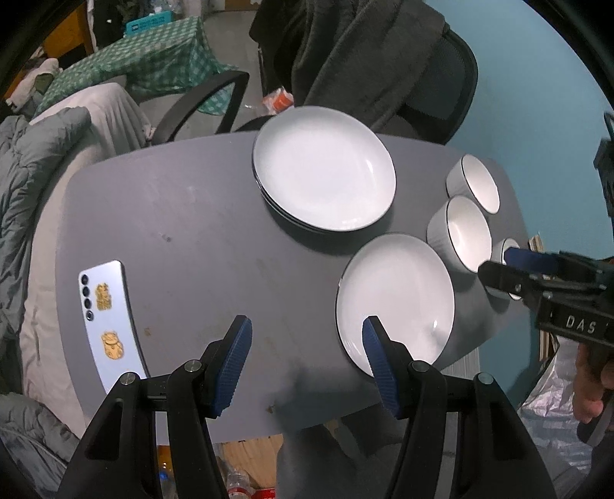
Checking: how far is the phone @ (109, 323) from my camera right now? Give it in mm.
Looks like 181 millimetres.

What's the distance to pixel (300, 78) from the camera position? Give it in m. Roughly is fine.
The depth is 0.41 metres.

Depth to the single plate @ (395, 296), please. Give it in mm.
Somewhere near 263 millimetres.

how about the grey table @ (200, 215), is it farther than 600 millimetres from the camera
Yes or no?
No

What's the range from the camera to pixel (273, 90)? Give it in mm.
The depth is 953 millimetres.

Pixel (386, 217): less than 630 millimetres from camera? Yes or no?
Yes

